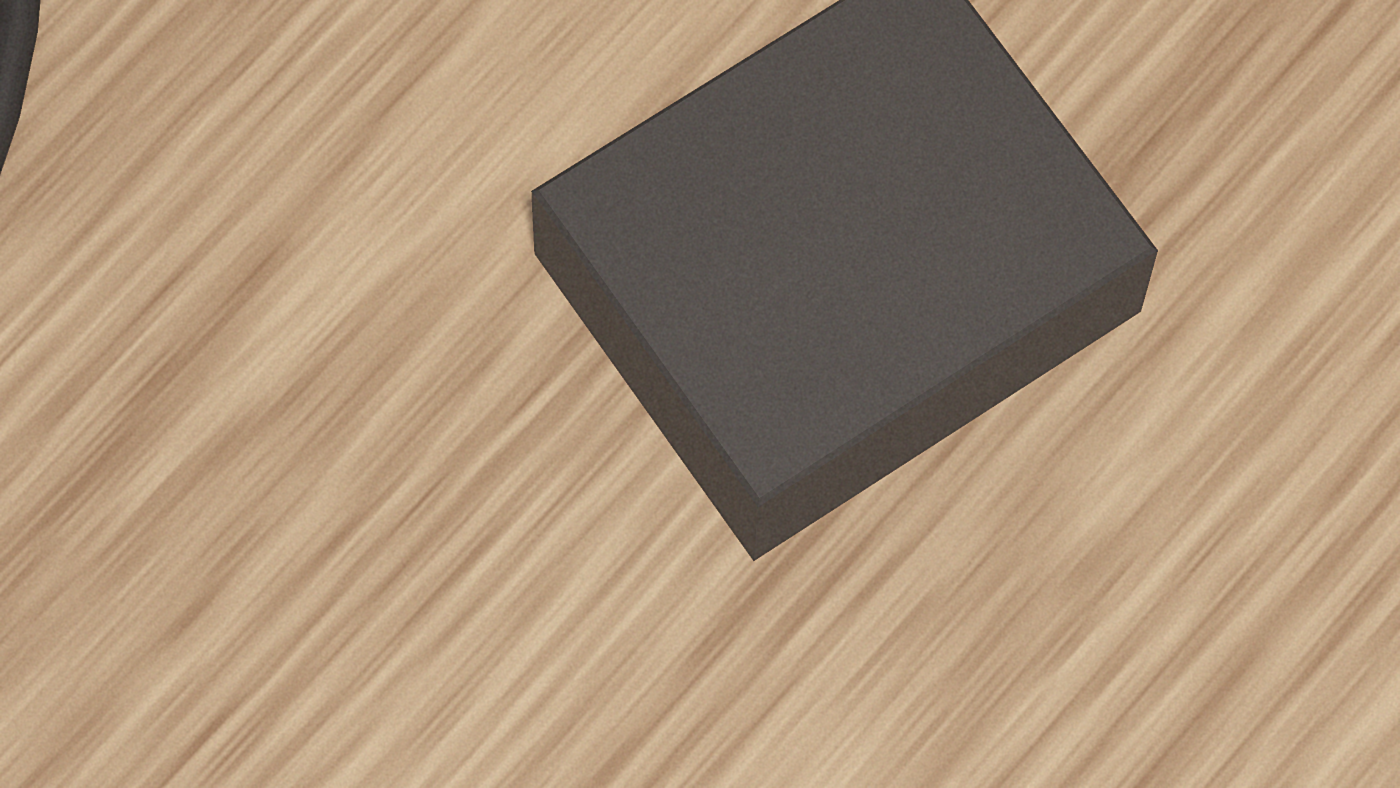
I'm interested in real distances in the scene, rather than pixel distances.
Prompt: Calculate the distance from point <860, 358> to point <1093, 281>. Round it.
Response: 4 centimeters.

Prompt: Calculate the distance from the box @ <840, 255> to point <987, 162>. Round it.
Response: 3 centimeters.

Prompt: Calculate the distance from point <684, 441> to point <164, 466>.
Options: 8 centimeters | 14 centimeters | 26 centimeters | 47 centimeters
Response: 8 centimeters

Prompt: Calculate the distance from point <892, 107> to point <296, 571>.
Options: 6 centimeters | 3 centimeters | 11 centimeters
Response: 11 centimeters

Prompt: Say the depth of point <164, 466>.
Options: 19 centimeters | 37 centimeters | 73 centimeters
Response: 73 centimeters

